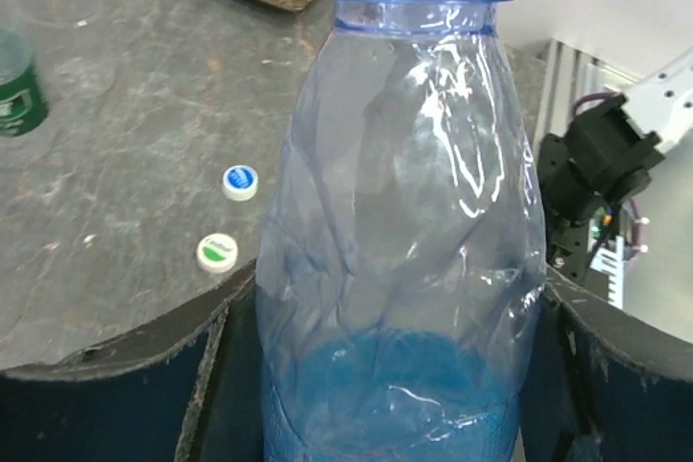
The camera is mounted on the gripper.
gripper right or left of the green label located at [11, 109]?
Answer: right
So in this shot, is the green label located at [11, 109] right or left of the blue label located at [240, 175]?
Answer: left
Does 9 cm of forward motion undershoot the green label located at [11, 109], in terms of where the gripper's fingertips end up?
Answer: yep
